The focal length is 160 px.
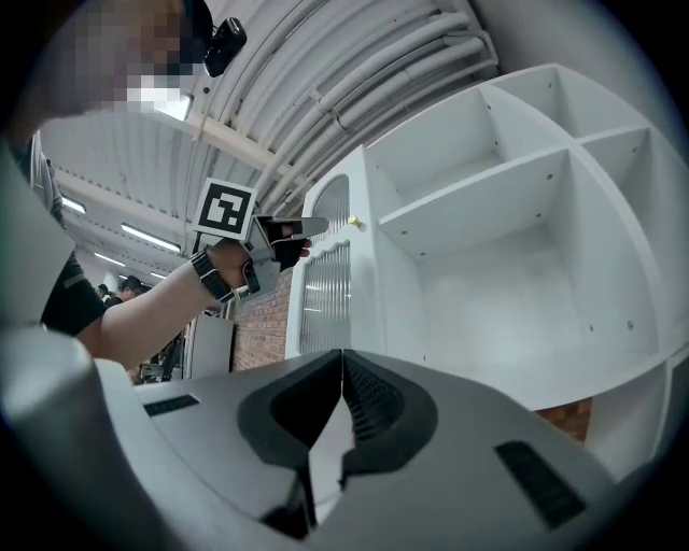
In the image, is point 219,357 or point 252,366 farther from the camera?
point 219,357

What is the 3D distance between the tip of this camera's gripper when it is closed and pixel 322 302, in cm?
27.8

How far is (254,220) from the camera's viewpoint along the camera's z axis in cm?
17.9

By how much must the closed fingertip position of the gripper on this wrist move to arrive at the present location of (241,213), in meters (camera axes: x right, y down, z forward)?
(-0.113, -0.121, 0.059)

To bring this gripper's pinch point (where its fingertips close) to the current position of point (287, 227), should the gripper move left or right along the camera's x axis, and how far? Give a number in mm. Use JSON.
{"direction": "left", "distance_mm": 74}

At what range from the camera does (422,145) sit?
404 mm

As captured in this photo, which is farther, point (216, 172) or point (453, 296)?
point (216, 172)

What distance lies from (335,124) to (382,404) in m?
1.219

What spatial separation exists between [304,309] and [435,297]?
13.93 inches

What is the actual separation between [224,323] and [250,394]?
2.443m

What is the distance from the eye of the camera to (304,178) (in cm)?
120.1

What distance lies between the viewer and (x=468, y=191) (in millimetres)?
217

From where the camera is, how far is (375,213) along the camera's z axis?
334 mm

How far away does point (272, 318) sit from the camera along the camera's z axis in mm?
1221

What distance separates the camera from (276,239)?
0.717ft

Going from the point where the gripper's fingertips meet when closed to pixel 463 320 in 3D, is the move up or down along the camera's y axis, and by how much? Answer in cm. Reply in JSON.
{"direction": "down", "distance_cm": 6.8}

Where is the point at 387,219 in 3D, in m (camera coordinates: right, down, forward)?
(0.085, -0.104, 0.309)

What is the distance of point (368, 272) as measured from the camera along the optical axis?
0.924 feet

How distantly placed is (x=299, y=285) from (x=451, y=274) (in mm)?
416

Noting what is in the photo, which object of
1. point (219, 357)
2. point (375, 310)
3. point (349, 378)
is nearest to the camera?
point (349, 378)

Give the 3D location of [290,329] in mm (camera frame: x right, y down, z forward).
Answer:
(-147, 159, 415)

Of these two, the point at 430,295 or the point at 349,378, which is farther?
the point at 430,295

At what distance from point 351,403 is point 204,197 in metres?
0.242

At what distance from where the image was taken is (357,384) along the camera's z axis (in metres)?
0.086

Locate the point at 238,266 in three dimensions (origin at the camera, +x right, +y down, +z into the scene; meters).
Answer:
(-0.147, -0.007, 0.202)

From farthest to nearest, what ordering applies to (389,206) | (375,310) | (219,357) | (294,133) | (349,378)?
(219,357)
(294,133)
(389,206)
(375,310)
(349,378)

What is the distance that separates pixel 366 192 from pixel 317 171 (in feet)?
3.335
